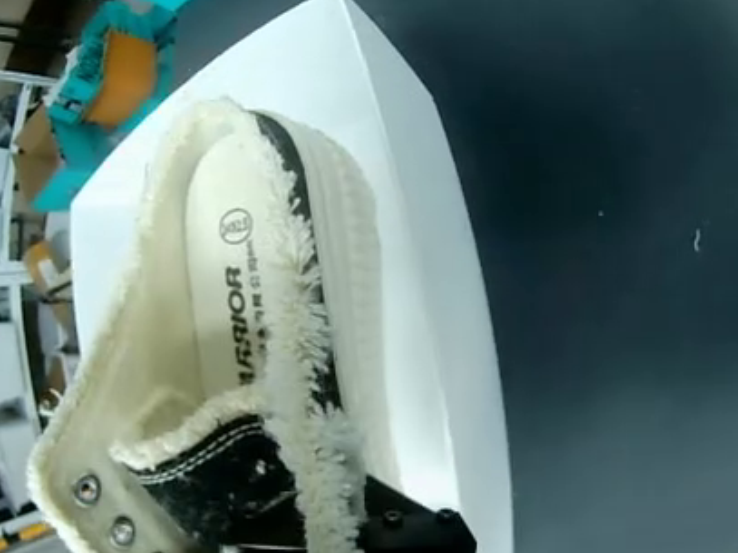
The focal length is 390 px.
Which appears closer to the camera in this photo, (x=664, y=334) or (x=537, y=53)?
(x=664, y=334)

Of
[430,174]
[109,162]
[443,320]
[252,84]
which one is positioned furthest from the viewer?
[109,162]

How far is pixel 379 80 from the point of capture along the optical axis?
15.1 cm

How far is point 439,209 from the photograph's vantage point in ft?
0.589

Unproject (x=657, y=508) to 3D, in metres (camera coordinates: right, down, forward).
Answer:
(0.219, 0.156, 0.183)

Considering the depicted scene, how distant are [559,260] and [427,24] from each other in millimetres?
224

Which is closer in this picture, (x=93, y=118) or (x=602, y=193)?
(x=602, y=193)

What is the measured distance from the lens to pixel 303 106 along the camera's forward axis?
0.255 m

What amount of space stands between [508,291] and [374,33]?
180 mm

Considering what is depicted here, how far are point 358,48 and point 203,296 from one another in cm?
11.8

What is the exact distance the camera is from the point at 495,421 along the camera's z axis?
211 mm

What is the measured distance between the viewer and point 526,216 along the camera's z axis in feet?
0.802

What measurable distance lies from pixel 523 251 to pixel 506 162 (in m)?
0.064

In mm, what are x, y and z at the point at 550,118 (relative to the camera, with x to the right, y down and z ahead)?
(129, -117, 237)

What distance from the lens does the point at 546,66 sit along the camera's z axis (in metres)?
0.237

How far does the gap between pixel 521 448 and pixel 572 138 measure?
0.725ft

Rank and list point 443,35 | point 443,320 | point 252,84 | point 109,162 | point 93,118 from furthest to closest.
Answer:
point 93,118 > point 443,35 > point 109,162 > point 252,84 > point 443,320

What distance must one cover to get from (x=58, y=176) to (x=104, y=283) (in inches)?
52.20

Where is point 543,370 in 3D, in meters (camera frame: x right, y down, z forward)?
(0.119, 0.059, 0.235)

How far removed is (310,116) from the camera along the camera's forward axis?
10.71 inches

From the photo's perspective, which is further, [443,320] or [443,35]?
[443,35]

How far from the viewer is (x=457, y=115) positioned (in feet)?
0.877

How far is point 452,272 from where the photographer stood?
6.76 inches
